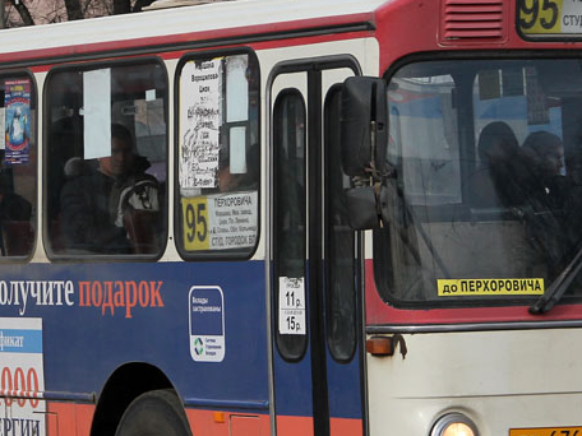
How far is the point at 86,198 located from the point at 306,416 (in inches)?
82.0

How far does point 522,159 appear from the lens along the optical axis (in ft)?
30.9

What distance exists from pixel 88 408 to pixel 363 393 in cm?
219

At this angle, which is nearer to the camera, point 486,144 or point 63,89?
point 486,144

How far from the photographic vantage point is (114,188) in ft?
36.6

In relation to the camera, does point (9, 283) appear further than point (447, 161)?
Yes

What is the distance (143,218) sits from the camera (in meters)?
10.9

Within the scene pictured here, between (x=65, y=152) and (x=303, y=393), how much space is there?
2271mm

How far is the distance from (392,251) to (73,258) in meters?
2.53

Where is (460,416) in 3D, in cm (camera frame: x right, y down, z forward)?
(67, 79, 918)

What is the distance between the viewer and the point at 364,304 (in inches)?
372

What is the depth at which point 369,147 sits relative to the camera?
9.20m

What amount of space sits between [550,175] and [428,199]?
53cm

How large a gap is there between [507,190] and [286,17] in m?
1.38

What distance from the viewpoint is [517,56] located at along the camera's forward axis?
31.2ft

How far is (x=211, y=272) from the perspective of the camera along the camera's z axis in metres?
10.5

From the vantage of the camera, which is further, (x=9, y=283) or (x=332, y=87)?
(x=9, y=283)

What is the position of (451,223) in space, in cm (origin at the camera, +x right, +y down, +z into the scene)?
(65, 2, 934)

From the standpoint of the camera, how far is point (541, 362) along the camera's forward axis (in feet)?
30.5

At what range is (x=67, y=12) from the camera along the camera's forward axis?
3227 cm

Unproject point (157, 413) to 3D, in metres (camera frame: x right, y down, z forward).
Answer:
(-0.63, 0.92, 10.78)
